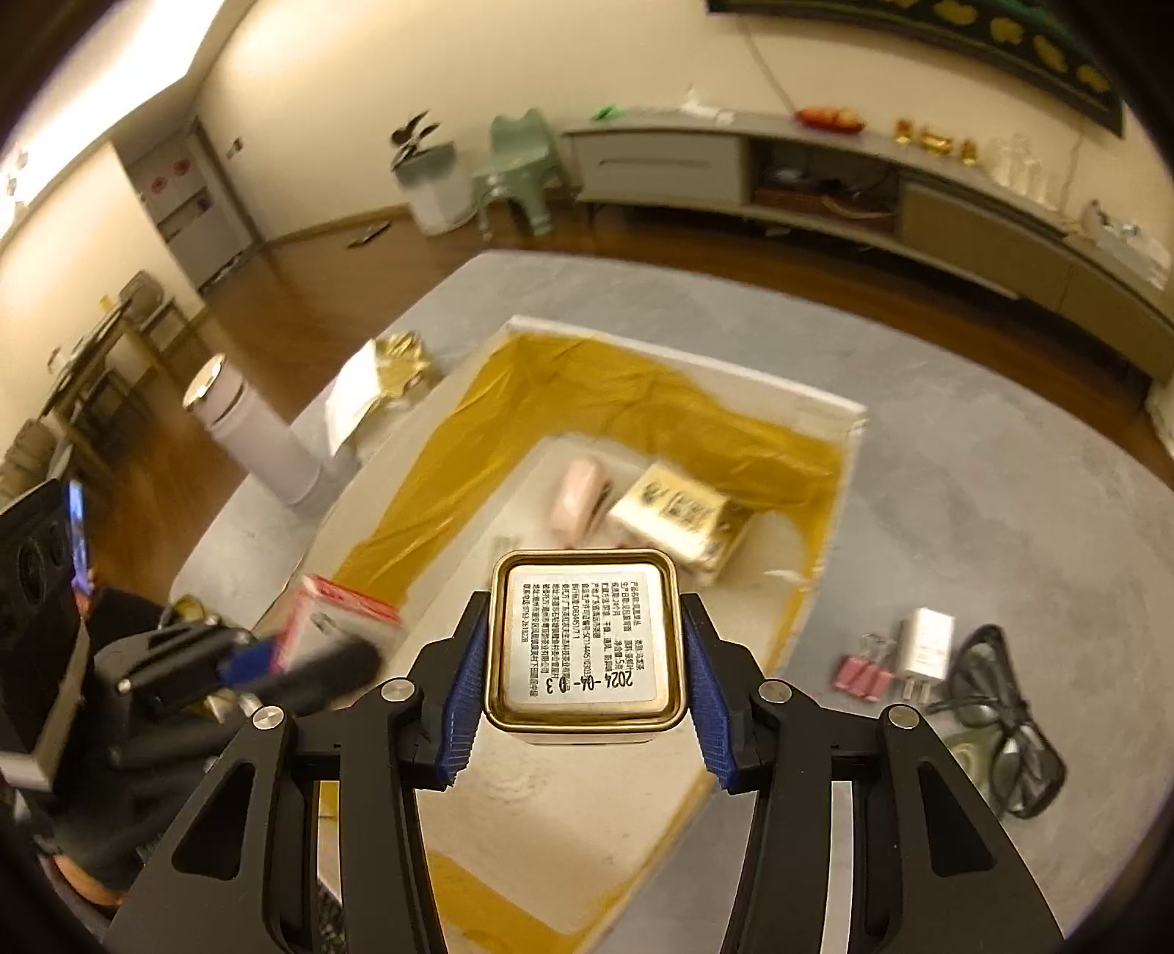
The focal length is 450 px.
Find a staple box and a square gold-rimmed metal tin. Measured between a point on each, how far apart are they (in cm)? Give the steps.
Staple box: pixel (344, 616), depth ≈ 12.8 cm
Square gold-rimmed metal tin: pixel (587, 649), depth ≈ 9.9 cm
Difference across the image ≈ 7.8 cm
Depth difference = 12.8 - 9.9 = 2.9 cm
Distance = √(difference across the image² + depth difference²) = √(7.8² + 2.9²) = 8.3 cm
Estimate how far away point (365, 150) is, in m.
2.05
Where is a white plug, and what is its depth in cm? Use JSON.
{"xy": [926, 646], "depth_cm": 19.7}
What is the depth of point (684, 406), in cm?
25.4
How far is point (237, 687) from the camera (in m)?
0.10
